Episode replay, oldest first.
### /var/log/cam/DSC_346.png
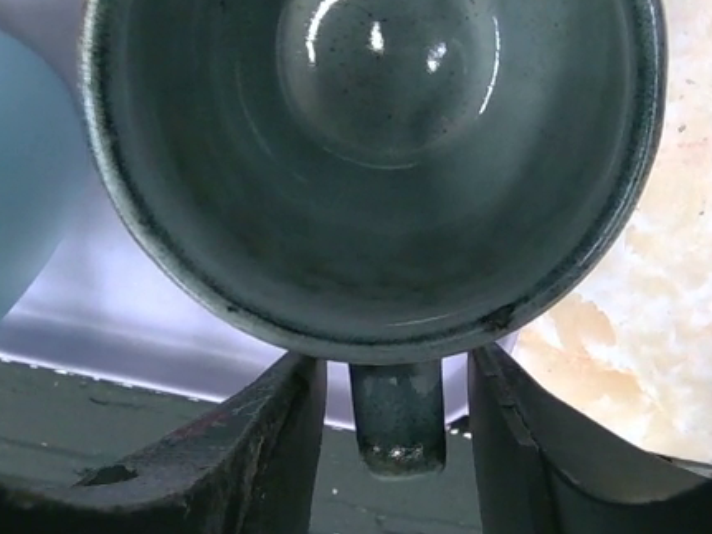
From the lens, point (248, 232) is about 11.3 cm away.
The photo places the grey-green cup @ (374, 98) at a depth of 13.3 cm.
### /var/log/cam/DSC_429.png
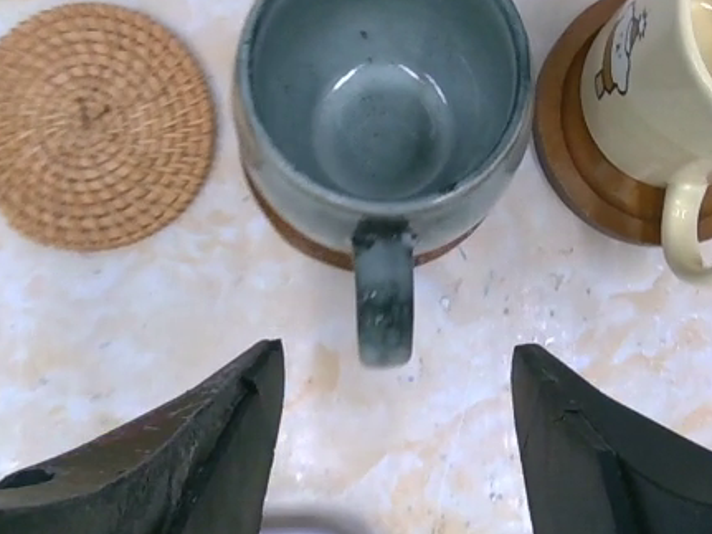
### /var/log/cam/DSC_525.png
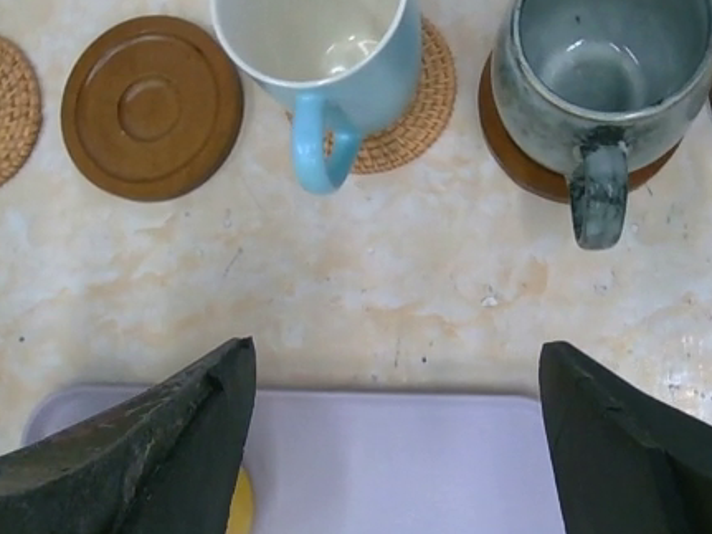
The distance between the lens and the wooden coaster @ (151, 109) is 38.8 cm.
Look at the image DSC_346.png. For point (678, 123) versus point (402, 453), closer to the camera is point (402, 453).
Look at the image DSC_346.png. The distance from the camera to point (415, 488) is 22.3 cm.
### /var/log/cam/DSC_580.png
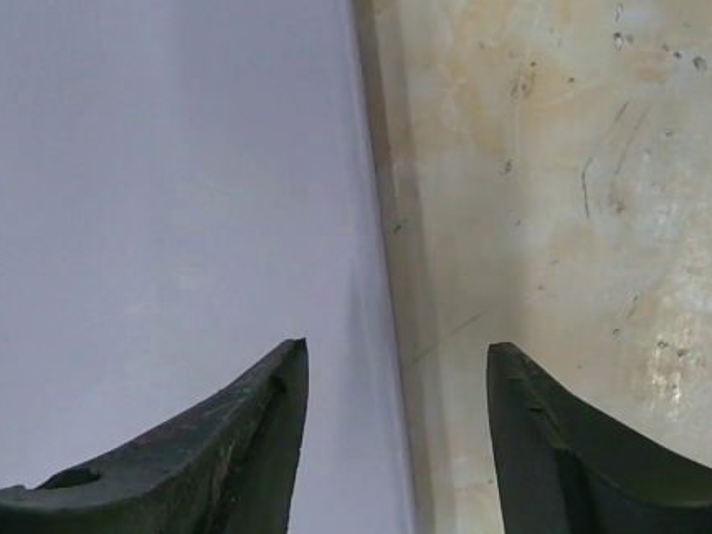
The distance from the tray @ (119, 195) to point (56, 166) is 2.1 cm.
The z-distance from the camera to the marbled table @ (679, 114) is 15.9 cm.
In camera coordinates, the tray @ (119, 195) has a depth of 19.6 cm.
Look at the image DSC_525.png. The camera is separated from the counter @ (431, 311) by 34.5 cm.
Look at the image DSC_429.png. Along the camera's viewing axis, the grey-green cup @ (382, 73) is 25.3 cm out.
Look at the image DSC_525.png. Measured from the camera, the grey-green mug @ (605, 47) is 32.0 cm away.
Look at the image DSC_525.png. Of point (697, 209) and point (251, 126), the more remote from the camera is point (251, 126).
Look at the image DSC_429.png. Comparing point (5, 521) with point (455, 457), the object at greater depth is point (455, 457).
